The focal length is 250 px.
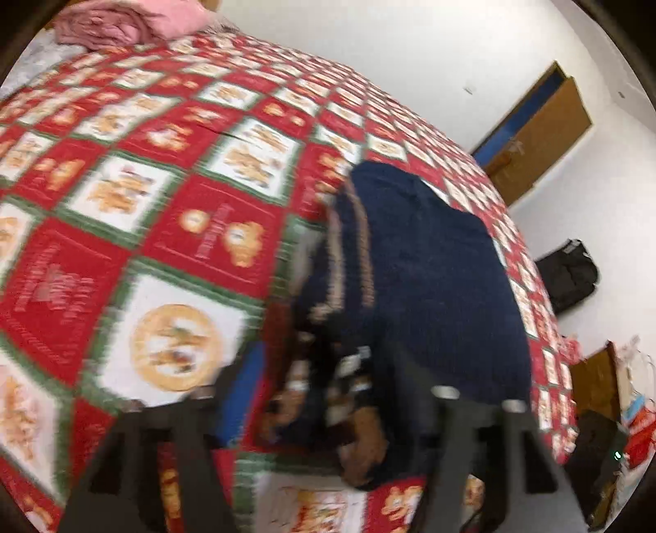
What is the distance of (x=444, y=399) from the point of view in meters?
0.072

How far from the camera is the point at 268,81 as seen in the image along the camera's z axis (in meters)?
0.375

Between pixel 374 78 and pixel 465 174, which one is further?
pixel 374 78

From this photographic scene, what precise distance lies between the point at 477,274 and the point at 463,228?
6.9cm

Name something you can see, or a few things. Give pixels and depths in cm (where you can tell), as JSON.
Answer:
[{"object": "brown door", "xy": [541, 130]}, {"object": "red Christmas-print bedspread", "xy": [123, 245], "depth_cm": 12.7}, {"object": "small navy knitted sweater", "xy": [430, 279], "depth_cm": 16.8}, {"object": "black bag", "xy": [570, 274]}]

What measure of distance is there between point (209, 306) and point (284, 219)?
0.346ft

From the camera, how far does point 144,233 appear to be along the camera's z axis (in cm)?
13.9

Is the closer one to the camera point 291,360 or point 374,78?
point 291,360

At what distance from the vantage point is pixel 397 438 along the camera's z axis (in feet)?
0.245

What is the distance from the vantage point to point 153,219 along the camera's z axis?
0.482ft

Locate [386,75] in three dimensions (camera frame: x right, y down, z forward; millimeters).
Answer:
(524, -1634, 1454)

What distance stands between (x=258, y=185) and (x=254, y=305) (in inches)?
4.82

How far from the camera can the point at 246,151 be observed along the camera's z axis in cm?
23.6

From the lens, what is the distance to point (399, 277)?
0.152 metres

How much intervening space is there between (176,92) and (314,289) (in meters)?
0.368

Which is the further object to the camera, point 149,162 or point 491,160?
point 491,160

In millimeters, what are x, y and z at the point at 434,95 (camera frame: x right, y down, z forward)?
(965, -1558, 1532)

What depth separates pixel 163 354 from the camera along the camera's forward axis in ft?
0.375
